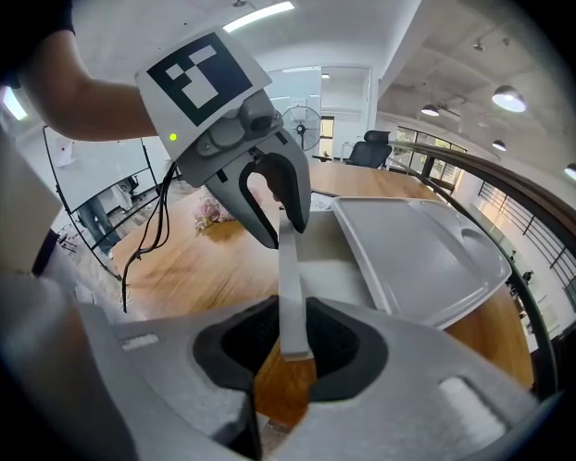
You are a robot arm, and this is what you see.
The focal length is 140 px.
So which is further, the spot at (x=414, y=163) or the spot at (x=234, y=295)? the spot at (x=414, y=163)
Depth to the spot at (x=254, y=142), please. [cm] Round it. 11 centimeters
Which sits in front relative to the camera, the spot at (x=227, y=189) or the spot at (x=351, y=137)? the spot at (x=227, y=189)
